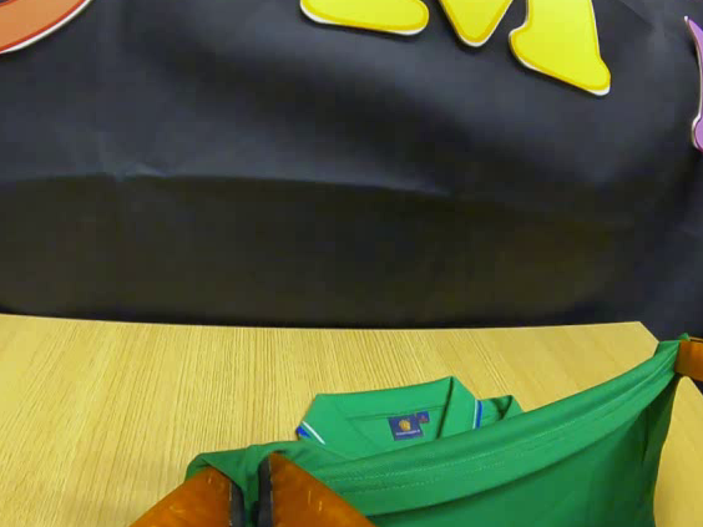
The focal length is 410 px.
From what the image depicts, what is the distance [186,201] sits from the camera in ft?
1.038

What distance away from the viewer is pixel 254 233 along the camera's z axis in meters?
0.347

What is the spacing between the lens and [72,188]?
0.283m

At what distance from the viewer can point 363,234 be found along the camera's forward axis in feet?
1.209

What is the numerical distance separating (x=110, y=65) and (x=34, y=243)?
209mm

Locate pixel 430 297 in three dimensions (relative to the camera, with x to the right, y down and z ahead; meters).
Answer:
(0.088, 0.040, 0.432)

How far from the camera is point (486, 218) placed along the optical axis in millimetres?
388

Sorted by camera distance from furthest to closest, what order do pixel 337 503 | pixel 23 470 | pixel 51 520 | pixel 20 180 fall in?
pixel 20 180 > pixel 23 470 > pixel 51 520 > pixel 337 503

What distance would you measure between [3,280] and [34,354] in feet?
0.355

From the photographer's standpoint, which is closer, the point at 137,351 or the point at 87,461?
the point at 87,461

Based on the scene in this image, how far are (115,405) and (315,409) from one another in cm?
16.8

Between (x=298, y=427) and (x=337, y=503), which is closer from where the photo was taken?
(x=337, y=503)

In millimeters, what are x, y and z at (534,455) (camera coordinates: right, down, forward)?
(114, 118, 189)

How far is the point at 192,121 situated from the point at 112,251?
0.158m

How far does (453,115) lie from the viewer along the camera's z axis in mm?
326

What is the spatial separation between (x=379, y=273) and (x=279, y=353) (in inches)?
5.21

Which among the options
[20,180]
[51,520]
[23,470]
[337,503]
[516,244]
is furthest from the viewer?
[516,244]

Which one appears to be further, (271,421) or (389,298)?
(389,298)

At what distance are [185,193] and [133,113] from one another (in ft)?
0.302

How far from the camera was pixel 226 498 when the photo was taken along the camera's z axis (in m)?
0.098

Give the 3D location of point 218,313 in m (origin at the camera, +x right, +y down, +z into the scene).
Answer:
(-0.135, 0.058, 0.387)

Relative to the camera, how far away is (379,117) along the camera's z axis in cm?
31.6

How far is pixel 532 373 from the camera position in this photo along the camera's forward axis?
1.333 ft
